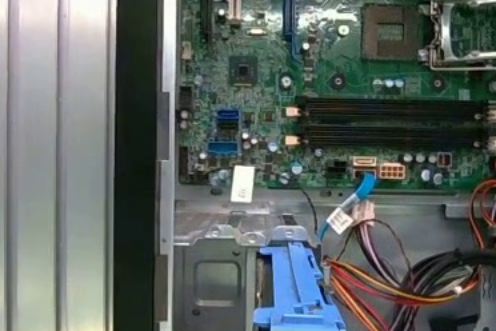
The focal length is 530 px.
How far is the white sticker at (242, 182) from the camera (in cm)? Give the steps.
Actual size ≈ 2.4 cm
Edges: (242, 166), (242, 202)
Size in the image = 202 - 166 = 36 px
Depth = focal length × actual size / size in the image = 530 × 2.4 / 36 = 35.3 cm
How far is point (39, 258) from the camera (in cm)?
41.8
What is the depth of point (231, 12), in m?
0.385
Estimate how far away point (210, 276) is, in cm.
41.6
